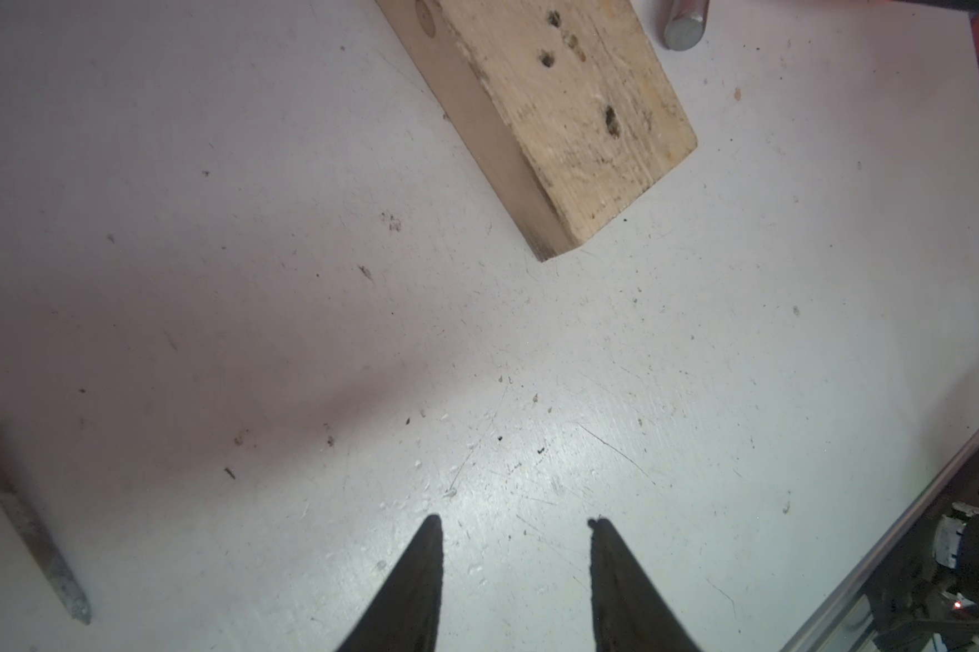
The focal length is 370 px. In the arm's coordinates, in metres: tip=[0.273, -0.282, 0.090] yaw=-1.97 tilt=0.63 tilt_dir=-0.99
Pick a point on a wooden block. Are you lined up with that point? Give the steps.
Wooden block: at (546, 79)
Spot straight below the gripper: (449, 456)
Gap right in the image ≈ 0.028 m
Gap up in the image ≈ 0.142 m
Image right, in the arm's axes = (cos(yaw), sin(yaw)) = (cos(-1.97), sin(-1.97)) = (-0.389, -0.921)
Image up, in the arm's axes = (-sin(yaw), cos(yaw)) = (0.921, -0.389)
Move = gap right × image right + gap up × image up = 0.028 × (-0.389, -0.921) + 0.142 × (0.921, -0.389) = (0.120, -0.081) m
Target = tip + move = (0.273, -0.282) + (0.120, -0.081) = (0.393, -0.363) m
Distance to move = √(0.120² + (-0.081)²) = 0.145 m
Lined up (within 0.02 m)? 0.145 ≥ 0.02, so no
